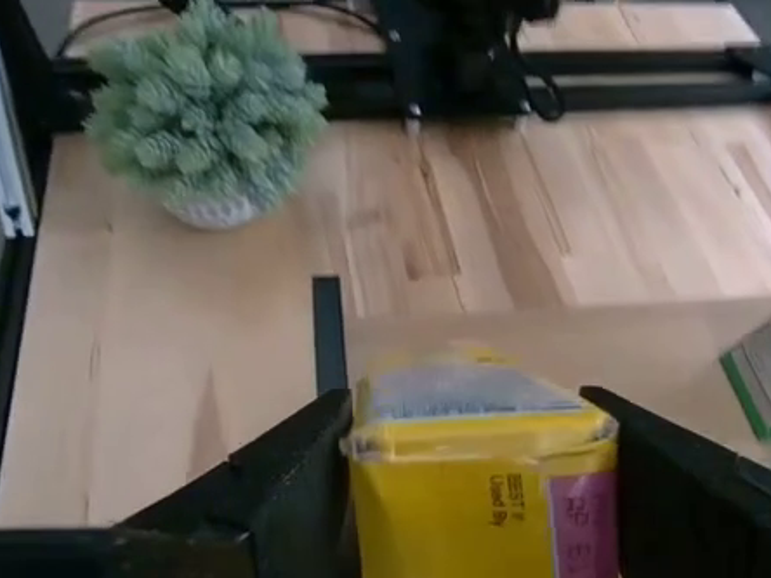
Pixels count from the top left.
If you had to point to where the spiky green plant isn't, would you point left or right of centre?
right
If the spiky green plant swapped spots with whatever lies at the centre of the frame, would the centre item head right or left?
left
